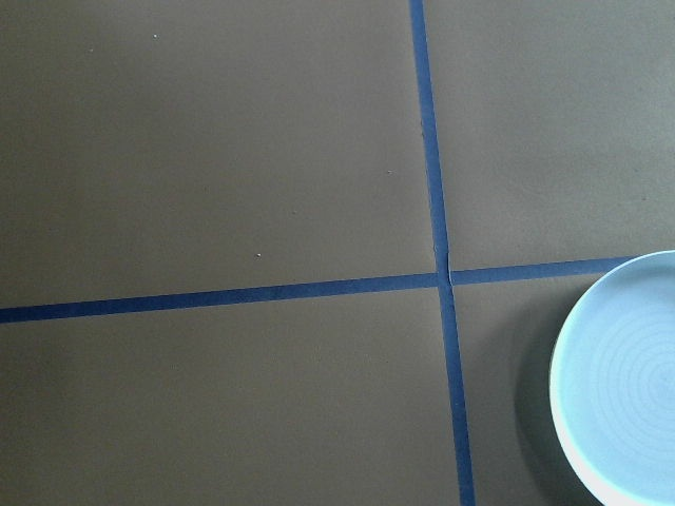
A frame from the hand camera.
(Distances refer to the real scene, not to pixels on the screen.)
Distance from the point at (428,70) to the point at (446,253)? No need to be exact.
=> ~0.13 m
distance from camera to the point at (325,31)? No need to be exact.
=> ~0.36 m
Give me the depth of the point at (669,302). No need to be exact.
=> ~0.34 m
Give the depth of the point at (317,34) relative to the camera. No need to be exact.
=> ~0.36 m
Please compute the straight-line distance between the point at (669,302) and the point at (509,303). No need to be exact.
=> ~0.11 m
